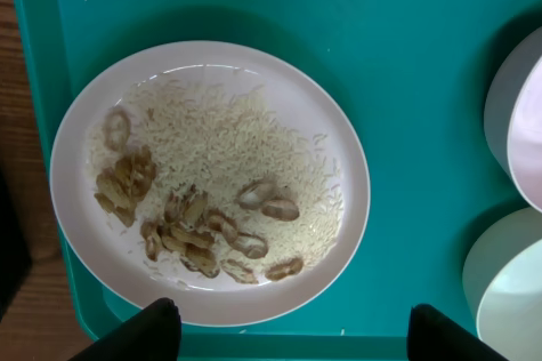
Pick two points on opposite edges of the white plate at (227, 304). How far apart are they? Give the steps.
Physical size: about 18.3 cm
Opposite edges: (58, 130), (361, 234)
Size in pixels = sqrt((361 - 58)^2 + (234 - 130)^2) = 320 px
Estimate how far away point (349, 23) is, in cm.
20.3
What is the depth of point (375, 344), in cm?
30.1
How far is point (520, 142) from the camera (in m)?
0.233
